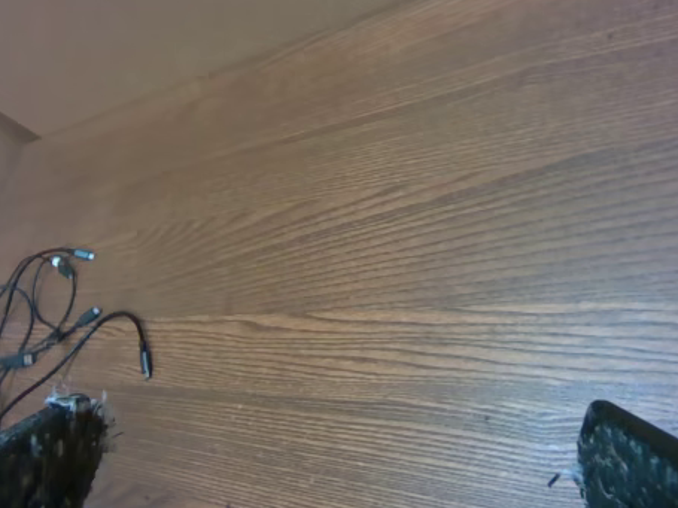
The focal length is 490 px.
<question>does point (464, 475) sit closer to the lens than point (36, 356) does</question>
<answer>yep</answer>
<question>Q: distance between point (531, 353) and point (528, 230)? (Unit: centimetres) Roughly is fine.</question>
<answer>About 9 centimeters apart.</answer>
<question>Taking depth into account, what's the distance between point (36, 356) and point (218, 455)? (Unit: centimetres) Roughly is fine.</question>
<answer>Straight line: 36 centimeters.</answer>
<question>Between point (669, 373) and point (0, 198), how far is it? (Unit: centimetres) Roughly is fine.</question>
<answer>They're about 106 centimeters apart.</answer>
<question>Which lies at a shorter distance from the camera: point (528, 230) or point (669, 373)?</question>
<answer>Point (669, 373).</answer>
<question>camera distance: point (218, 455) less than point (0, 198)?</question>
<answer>yep</answer>
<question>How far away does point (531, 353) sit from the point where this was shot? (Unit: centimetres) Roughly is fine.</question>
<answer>Somewhere near 33 centimeters.</answer>
